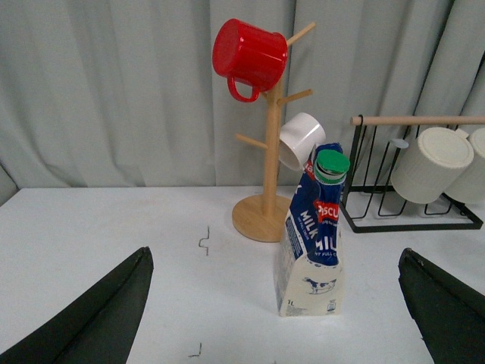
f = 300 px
Is the green cap at (332, 164) on the left or right of the gripper as seen in the photo?
Right.
Tell me the along-axis distance from the gripper's tips to the cup at (250, 54). [millimeters]
About 292 millimetres.
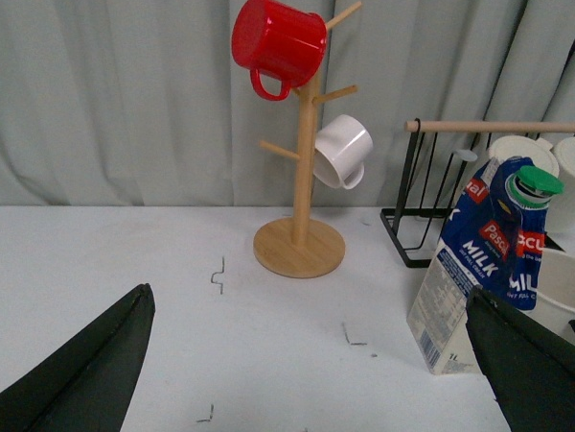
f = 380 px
Is the cup at (343, 143) on the left or right of the gripper as seen in the photo?
Right.
Tell me the along-axis distance from the gripper's tips to the wooden mug tree at (297, 247). [millimeters]
About 336 millimetres.
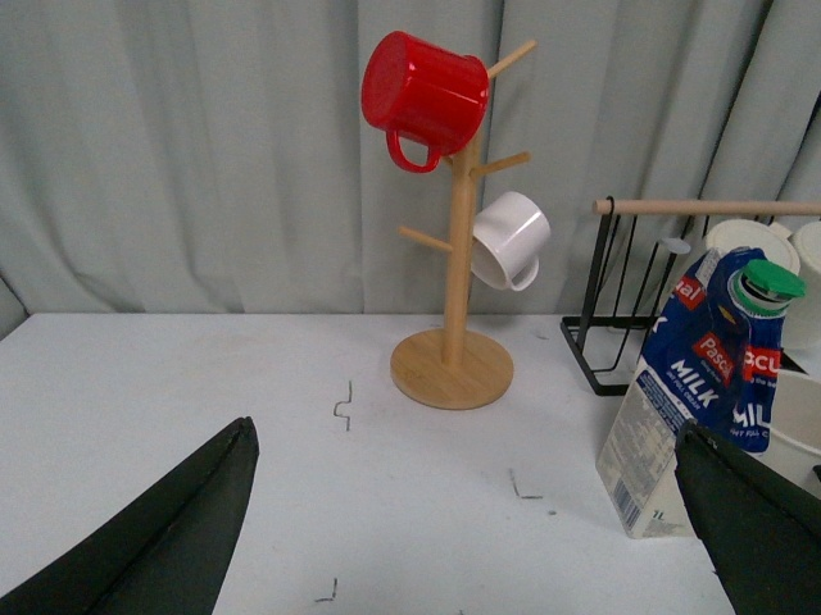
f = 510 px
Is the cup at (511, 229) on the left or right of the gripper as seen in the photo?
Right.
Tell me the along-axis distance from the gripper's tips to the cup at (511, 229). [millimeters]
About 352 millimetres.
